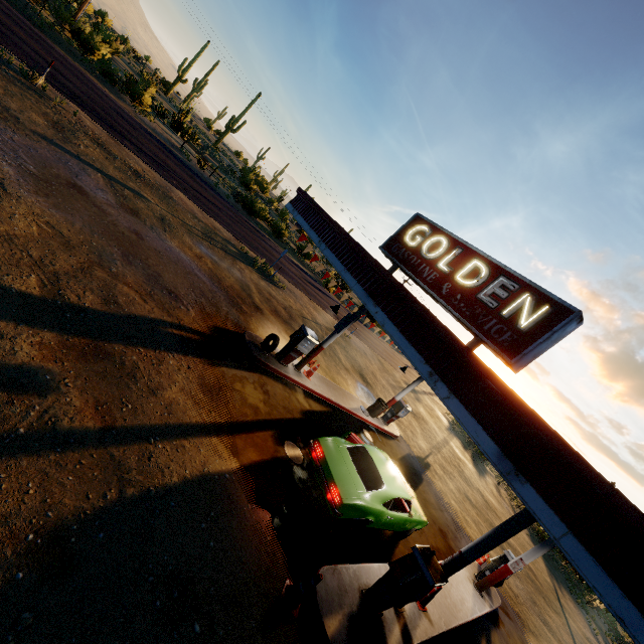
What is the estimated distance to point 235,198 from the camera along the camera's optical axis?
94.2ft

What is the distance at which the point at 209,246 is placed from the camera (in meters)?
14.8

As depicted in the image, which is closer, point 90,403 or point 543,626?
point 90,403

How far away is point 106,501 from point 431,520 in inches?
495

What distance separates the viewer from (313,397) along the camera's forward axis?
12.2 metres

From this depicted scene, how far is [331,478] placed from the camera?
737cm

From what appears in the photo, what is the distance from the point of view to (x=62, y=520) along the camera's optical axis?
372 cm

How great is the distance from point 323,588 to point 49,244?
28.6 ft

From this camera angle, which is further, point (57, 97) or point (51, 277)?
point (57, 97)

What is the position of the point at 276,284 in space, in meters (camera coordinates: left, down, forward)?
(2.73, -2.25, 19.23)

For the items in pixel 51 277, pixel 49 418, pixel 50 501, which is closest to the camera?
pixel 50 501

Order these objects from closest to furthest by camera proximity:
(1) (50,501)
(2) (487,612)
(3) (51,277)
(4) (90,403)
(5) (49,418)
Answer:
(1) (50,501), (5) (49,418), (4) (90,403), (3) (51,277), (2) (487,612)

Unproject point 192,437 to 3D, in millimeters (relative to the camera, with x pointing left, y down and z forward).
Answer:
(2458, 2190, 6121)

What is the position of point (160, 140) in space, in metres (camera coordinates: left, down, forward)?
(11.43, -12.85, 22.78)

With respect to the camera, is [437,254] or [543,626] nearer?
[437,254]

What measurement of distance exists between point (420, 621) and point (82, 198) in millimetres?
13765

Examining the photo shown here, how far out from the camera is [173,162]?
2069 centimetres

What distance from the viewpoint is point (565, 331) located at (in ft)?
20.1

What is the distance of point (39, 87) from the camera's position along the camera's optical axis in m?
12.1

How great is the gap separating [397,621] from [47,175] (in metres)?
13.6

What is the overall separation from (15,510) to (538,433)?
586cm

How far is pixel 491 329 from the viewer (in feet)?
22.2

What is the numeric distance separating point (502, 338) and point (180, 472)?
6.51m
